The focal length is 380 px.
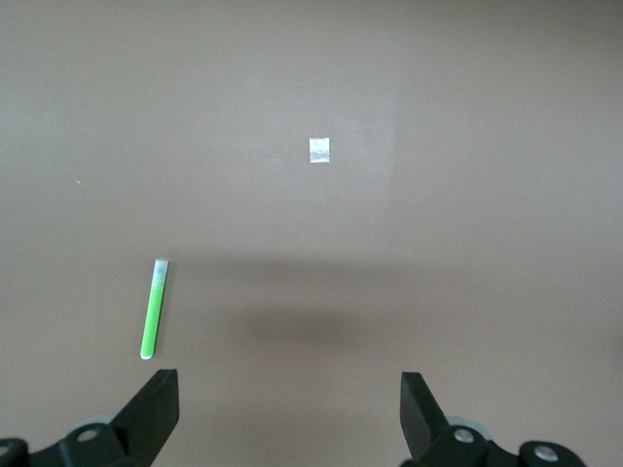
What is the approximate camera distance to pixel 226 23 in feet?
1.48

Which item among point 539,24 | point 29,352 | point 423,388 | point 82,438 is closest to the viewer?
point 82,438

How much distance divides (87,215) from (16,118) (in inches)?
5.65

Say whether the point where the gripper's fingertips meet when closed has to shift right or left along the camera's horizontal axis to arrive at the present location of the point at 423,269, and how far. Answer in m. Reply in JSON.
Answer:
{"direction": "right", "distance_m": 0.151}

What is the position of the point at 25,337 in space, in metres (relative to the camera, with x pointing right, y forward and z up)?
(-0.379, 0.491, -0.131)

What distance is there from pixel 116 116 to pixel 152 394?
0.43 meters

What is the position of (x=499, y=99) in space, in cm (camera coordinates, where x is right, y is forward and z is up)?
(22.9, 46.2, 17.0)

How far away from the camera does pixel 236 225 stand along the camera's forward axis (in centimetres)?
47.7

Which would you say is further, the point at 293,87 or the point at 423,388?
the point at 293,87

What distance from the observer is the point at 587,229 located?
1.576 feet

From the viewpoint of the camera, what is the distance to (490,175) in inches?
18.59

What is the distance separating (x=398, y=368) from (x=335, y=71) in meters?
0.39

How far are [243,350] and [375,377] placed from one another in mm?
178

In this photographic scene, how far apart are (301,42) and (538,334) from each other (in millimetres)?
482

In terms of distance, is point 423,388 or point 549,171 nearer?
point 423,388

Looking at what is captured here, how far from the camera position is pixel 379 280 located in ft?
1.59

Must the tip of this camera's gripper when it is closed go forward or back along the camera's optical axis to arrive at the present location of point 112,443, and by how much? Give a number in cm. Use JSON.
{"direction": "back", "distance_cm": 6.4}

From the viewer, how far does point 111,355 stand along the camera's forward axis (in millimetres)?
495

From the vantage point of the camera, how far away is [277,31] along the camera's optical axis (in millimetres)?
451

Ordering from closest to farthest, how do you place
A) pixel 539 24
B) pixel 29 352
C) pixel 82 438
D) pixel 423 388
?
pixel 82 438 < pixel 423 388 < pixel 539 24 < pixel 29 352

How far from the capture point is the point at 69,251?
1.572 ft

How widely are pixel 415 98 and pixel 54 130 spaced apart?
0.45 meters

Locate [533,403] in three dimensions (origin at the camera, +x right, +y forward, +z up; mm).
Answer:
(297, 506, -224)

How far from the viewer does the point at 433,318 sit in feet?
1.61

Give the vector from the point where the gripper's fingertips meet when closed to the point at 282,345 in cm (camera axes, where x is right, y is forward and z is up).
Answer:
(-3.1, 33.0, -8.0)

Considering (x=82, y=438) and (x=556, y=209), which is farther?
(x=556, y=209)

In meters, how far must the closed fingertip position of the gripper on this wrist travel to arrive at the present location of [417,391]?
0.06
